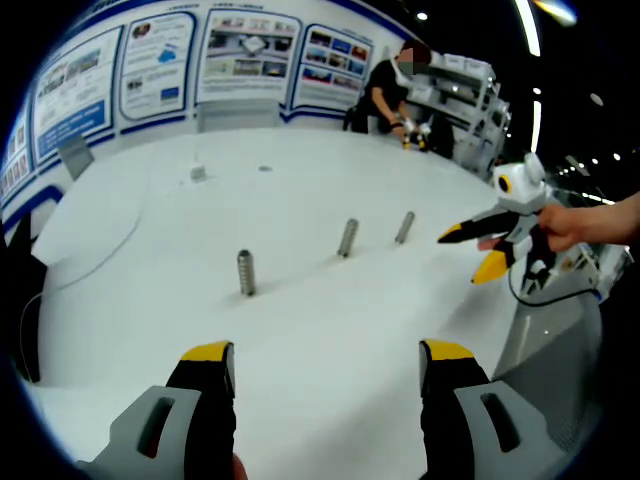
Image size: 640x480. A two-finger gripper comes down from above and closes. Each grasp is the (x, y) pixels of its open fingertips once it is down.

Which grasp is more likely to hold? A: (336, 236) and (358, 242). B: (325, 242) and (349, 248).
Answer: A

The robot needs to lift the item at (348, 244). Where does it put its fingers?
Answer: [[333, 239], [361, 241]]

